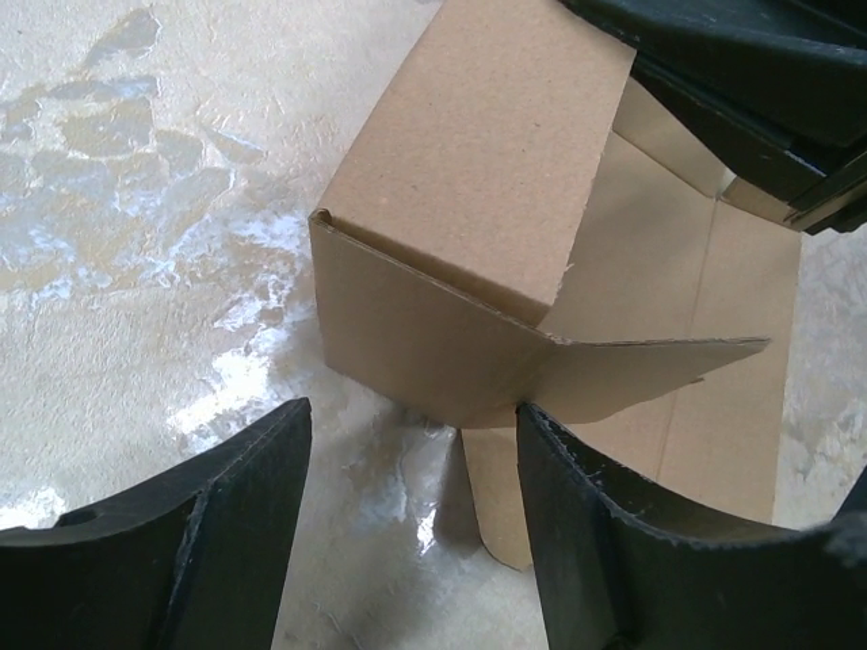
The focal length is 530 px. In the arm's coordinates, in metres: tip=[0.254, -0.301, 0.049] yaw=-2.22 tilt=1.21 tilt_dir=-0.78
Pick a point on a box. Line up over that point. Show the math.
Box: pixel (524, 236)
Going straight down, the gripper lands at: (381, 435)
Offset right in the image: about 0.004 m
Offset up in the image: about 0.024 m
Image right, in the arm's axes = (cos(yaw), sin(yaw)) = (cos(-2.22), sin(-2.22)) = (-0.605, -0.797)
Image up, in the arm's axes = (-sin(yaw), cos(yaw)) = (0.797, -0.605)
Move = offset right * image right + offset up * image up = 0.004 * (-0.605, -0.797) + 0.024 * (0.797, -0.605) = (0.017, -0.018) m
Goal = tip + move = (0.254, -0.301) + (0.017, -0.018) = (0.271, -0.319) m
Length of the move = sqrt(0.017^2 + (-0.018)^2) = 0.025 m
Already lined up (within 0.02 m)? 0.025 >= 0.02, so no
